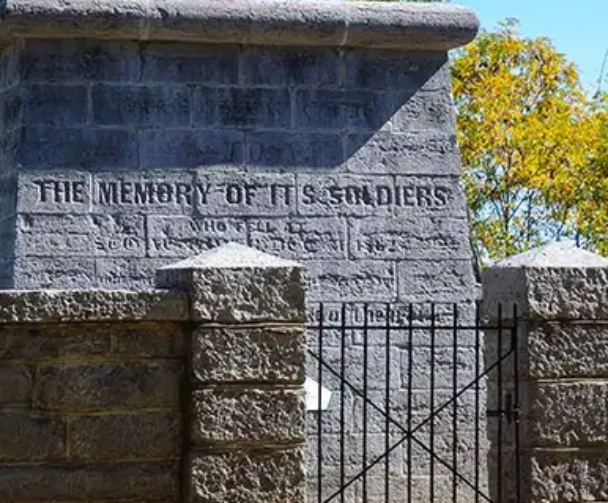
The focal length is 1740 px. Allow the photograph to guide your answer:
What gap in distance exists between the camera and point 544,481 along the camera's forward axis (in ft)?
31.2

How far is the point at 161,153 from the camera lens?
11980 millimetres

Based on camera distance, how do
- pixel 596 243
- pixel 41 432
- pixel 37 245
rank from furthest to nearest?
1. pixel 596 243
2. pixel 37 245
3. pixel 41 432

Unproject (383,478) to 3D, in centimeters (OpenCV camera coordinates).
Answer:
(55, 157, 1202)

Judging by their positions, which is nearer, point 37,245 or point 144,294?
point 144,294

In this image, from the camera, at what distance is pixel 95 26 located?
1176cm

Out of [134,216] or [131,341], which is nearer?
[131,341]

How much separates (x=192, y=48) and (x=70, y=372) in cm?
371

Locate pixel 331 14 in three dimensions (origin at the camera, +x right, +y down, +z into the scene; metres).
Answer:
(0.19, -1.64, 12.07)

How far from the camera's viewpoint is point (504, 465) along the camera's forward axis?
32.1ft

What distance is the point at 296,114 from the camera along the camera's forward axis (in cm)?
1219

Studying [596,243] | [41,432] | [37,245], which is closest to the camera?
[41,432]

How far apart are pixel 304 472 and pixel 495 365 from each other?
1.30m

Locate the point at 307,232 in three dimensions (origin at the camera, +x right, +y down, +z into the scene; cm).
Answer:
(3, -13, 1210)

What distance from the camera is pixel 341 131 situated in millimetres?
12236

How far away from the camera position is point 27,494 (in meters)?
8.99

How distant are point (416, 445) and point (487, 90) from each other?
42.4 feet

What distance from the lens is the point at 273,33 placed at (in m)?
12.0

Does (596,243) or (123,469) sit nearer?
(123,469)

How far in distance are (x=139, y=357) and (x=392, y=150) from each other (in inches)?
147

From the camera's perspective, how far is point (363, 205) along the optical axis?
1222 centimetres

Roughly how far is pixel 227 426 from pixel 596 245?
16803 millimetres

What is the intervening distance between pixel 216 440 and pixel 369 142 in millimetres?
3747
